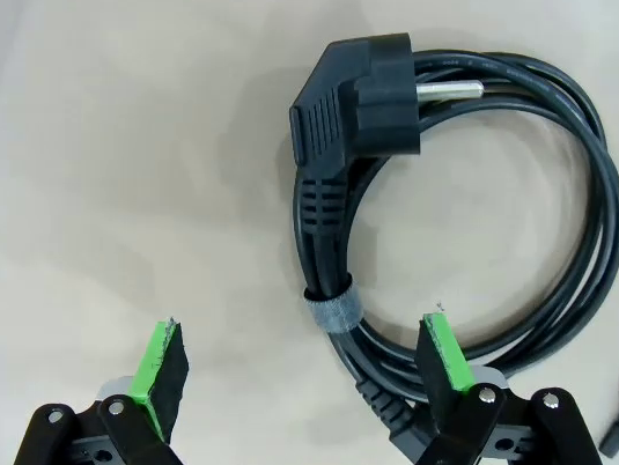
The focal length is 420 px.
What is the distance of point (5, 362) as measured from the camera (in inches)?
6.27

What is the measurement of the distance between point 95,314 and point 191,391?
0.055 m

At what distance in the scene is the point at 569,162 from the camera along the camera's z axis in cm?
16.1

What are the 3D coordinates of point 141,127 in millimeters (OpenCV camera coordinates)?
(-59, -36, 136)

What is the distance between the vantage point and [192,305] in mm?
160

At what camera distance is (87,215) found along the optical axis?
143 millimetres

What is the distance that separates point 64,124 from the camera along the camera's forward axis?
131 mm

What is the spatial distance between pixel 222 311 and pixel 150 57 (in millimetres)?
100

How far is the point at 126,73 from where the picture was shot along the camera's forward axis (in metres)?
0.129

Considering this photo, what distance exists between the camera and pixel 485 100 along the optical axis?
13.7 cm

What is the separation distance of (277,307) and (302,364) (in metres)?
0.031

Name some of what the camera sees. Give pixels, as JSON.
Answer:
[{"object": "grey tie", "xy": [329, 310]}, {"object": "coiled black cable", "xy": [581, 228]}]

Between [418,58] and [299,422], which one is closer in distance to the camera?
[418,58]

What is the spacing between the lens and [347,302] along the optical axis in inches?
5.74

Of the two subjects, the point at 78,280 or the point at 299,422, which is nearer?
the point at 78,280

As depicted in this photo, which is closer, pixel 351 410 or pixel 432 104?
pixel 432 104

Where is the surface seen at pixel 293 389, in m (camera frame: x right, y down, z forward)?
(-0.007, 0.070, 0.180)

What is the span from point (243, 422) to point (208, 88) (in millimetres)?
148
